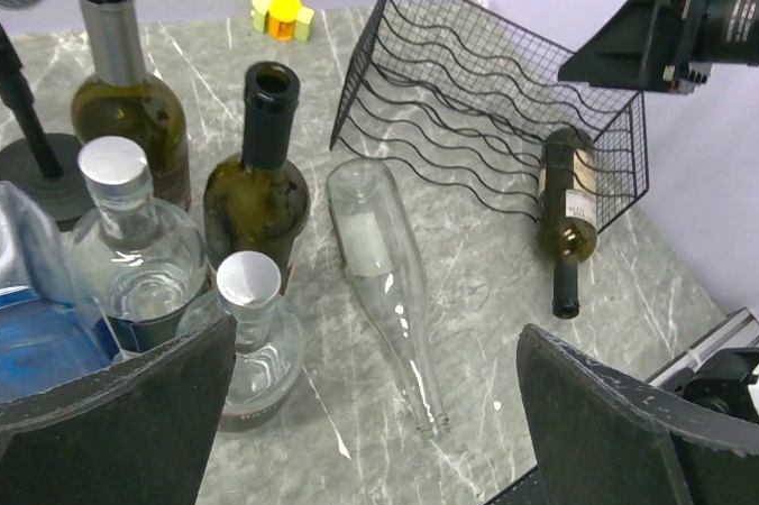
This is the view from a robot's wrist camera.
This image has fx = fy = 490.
Suppose the image is cut down the middle and the two halves trade places. Would the silver cap located at [113, 163] then sit in the right-hand half? Answer in JSON.
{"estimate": "yes"}
From the camera's view, is it false that the silver cap located at [113, 163] is to the right of the gripper? Answer in JSON.
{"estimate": "yes"}
